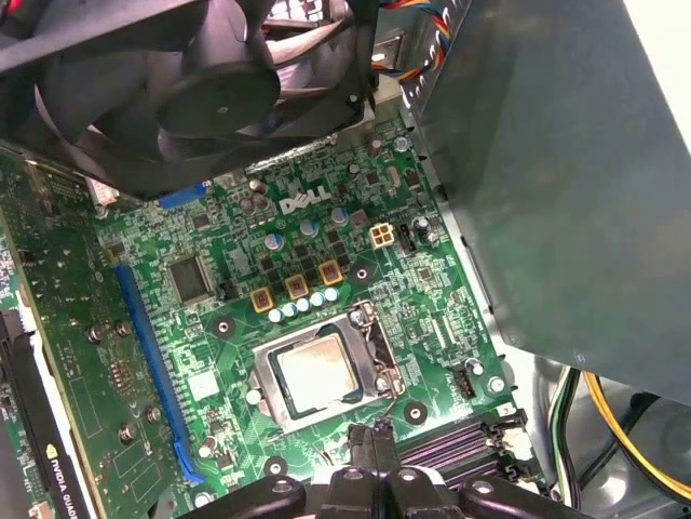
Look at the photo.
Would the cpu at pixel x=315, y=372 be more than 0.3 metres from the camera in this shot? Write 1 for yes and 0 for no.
0
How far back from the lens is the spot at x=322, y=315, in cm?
21.7 centimetres
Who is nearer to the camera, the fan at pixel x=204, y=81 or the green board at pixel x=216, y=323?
The fan
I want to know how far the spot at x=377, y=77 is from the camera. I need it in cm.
19.2 centimetres
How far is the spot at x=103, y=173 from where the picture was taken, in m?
0.134 metres
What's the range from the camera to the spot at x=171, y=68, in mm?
107 millimetres
